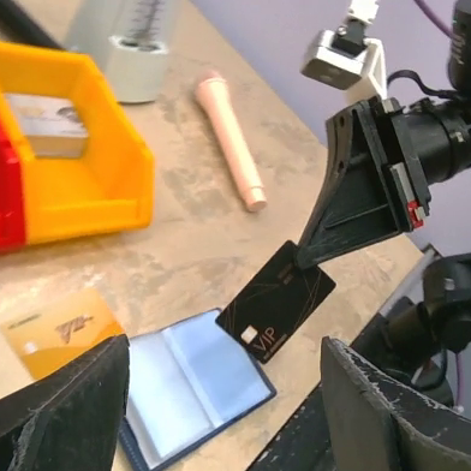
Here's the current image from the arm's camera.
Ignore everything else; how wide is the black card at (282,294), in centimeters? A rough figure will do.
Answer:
Approx. 5 centimeters
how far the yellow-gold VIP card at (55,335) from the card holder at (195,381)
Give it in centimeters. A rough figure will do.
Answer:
Approx. 12 centimeters
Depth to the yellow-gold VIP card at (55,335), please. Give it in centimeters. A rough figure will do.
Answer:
Approx. 36 centimeters
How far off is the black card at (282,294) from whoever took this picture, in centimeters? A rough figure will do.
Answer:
Approx. 36 centimeters
